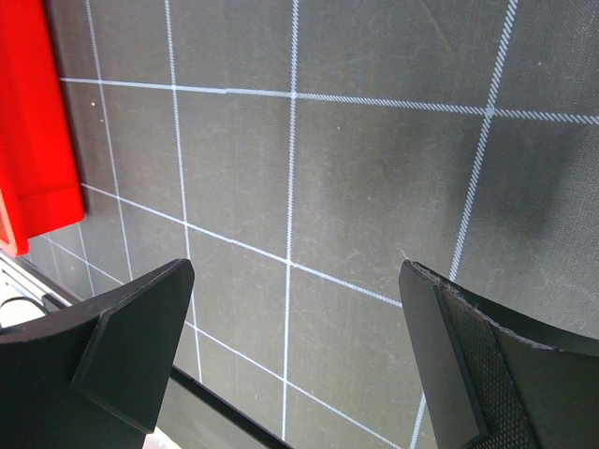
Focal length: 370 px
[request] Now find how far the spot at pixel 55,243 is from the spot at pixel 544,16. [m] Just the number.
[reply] 0.582
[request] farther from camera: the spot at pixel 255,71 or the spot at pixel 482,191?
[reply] spot at pixel 255,71
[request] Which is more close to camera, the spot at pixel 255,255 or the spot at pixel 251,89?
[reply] spot at pixel 251,89
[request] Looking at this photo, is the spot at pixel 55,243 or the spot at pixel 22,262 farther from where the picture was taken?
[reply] spot at pixel 22,262
